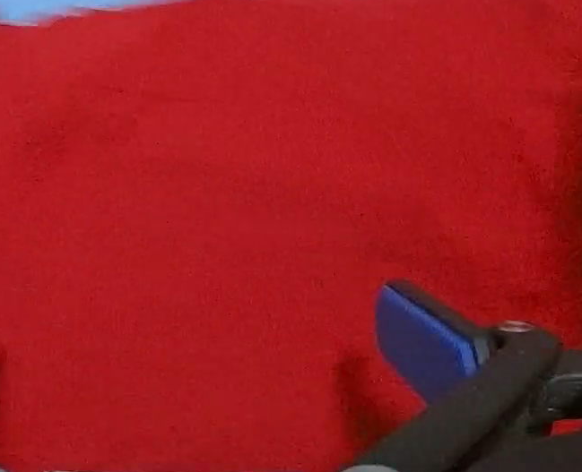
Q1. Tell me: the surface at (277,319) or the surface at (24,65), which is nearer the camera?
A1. surface at (277,319)

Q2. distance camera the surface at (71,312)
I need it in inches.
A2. 7.6

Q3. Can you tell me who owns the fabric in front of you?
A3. No, I can't tell who owns it from a photo.

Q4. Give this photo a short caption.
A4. Gripper over red cloth

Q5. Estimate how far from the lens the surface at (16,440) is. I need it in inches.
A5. 6.6

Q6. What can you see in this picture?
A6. A plain red cloth fills most of the view, with a bit of light blue at the top left and part of my dark gripper with a blue pad at the lower right.

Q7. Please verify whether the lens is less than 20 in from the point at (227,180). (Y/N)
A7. Y

